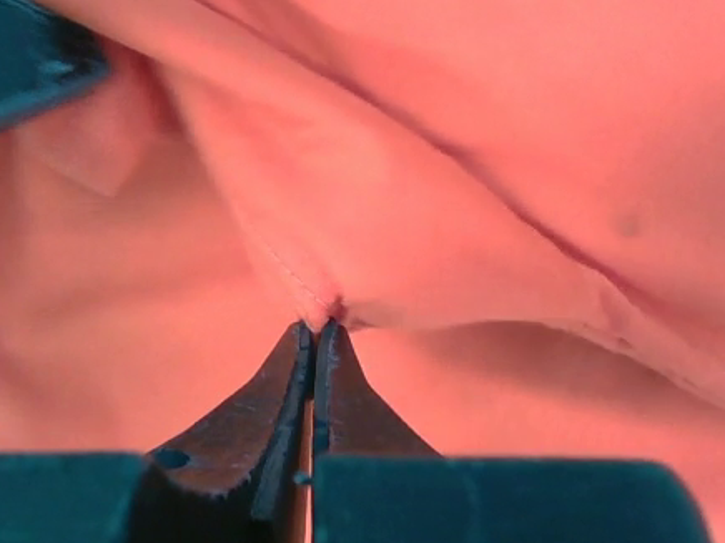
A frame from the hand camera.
Q1. depth of the surface at x=516, y=156
Measure in m. Number only.
A1. 0.166

Q2. depth of the surface at x=677, y=430
Measure in m. Number only.
A2. 0.177

Q3. depth of the surface at x=59, y=186
Measure in m. Number only.
A3. 0.201

Q4. depth of the surface at x=2, y=175
Measure in m. Number only.
A4. 0.203

